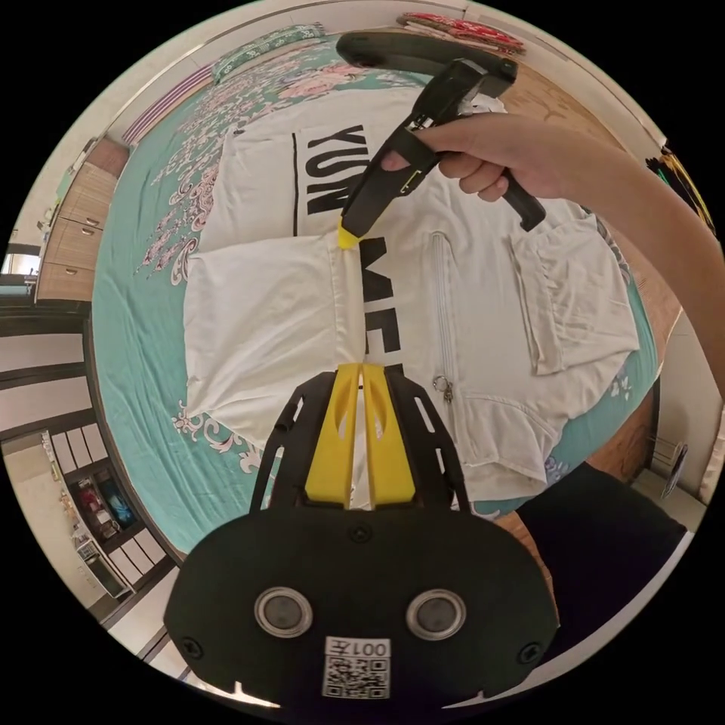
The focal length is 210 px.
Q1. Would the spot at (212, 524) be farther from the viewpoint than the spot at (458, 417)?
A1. yes

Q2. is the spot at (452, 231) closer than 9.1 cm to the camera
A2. no

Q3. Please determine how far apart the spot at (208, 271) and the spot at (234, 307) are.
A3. 7.2 cm

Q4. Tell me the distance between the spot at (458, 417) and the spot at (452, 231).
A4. 18.2 cm

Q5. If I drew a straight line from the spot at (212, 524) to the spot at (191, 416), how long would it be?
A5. 19.9 cm

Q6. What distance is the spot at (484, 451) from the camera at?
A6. 17.5 cm

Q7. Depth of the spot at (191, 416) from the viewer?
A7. 21.8 cm

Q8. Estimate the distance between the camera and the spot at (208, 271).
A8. 20.3 cm

